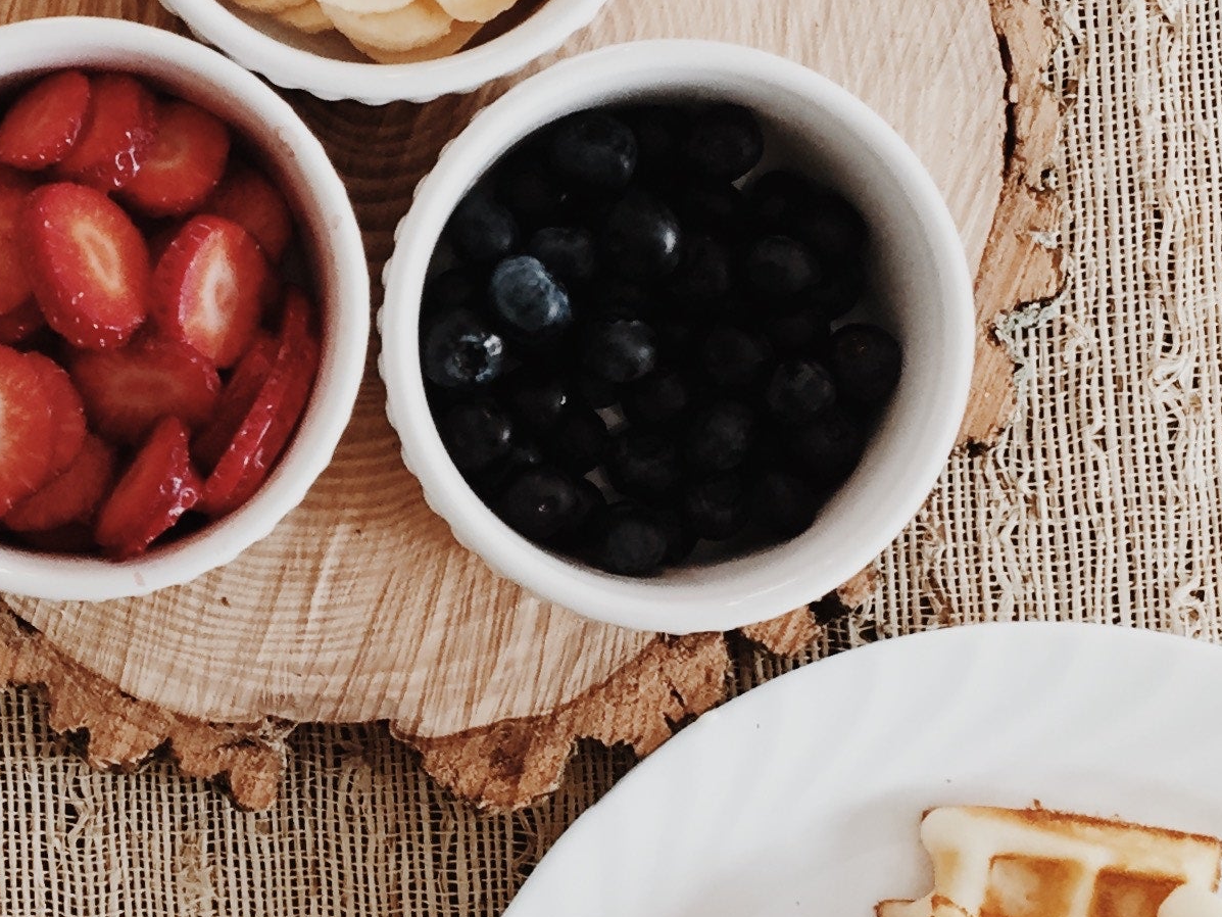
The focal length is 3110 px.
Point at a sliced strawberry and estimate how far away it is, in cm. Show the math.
Location: (266, 416)
Edge pixels: (221, 516), (312, 302)
Apparent size = sqrt((312 - 221)**2 + (516 - 302)**2) = 233 px
Real size ~ 3.9 cm
Distance = focal length * real size / apparent size = 3110 * 3.9 / 233 = 52.1 cm
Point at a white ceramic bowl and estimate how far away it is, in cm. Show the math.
Location: (898, 290)
Edge pixels: (678, 626), (745, 46)
Apparent size = sqrt((745 - 678)**2 + (626 - 46)**2) = 584 px
Real size ~ 9.9 cm
Distance = focal length * real size / apparent size = 3110 * 9.9 / 584 = 52.7 cm
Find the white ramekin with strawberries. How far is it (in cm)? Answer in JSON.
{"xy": [77, 311], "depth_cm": 51.2}
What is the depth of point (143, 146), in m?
0.525
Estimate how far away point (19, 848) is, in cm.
59.9
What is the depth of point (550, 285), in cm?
53.2
